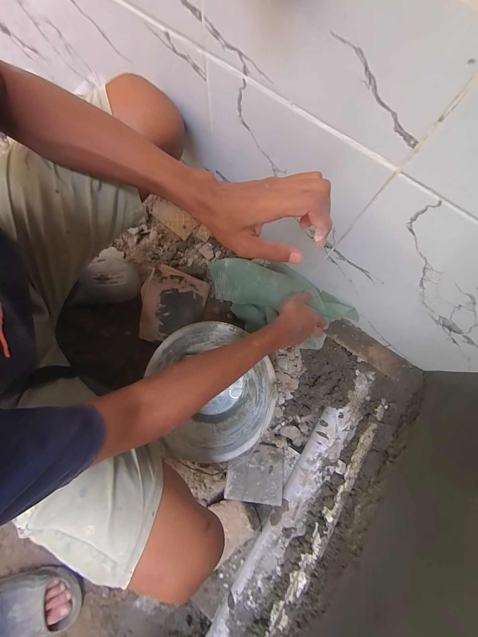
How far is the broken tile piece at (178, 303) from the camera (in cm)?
64.4
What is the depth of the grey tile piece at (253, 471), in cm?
60.8
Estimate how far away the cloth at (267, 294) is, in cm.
62.5
